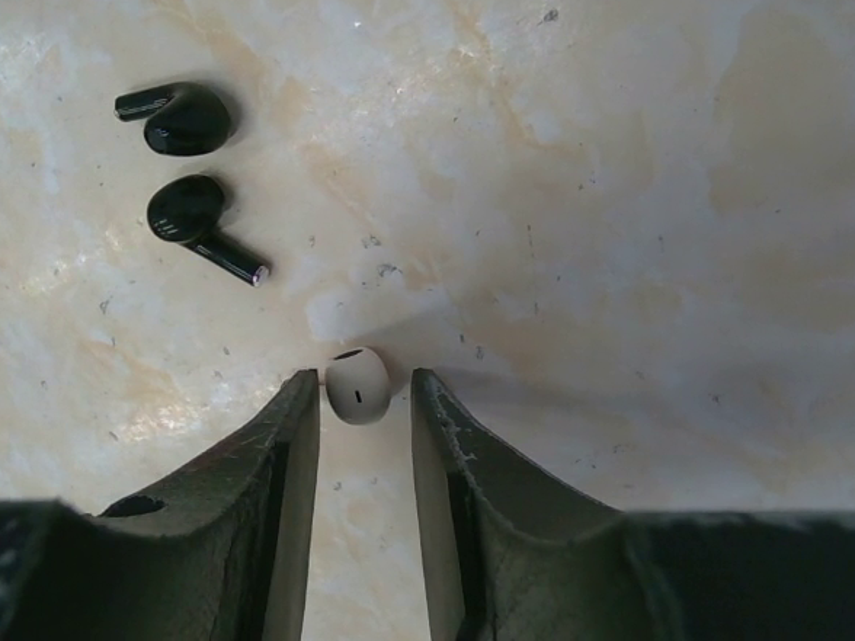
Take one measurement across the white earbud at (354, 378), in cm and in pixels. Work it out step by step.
Physical span ~ 1.7 cm
Opposite edges: (345, 354), (372, 421)
Span in the image = sqrt((372 - 345)**2 + (421 - 354)**2) = 72 px
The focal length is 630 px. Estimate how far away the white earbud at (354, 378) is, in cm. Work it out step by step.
Depth = focal length * physical span / span in the image = 630 * 1.7 / 72 = 14.9 cm
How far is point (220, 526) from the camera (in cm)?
6.3
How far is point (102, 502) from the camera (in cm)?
21.5
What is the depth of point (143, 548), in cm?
4.1
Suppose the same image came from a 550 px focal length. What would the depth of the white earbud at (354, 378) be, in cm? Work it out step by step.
Depth = focal length * physical span / span in the image = 550 * 1.7 / 72 = 13.0 cm
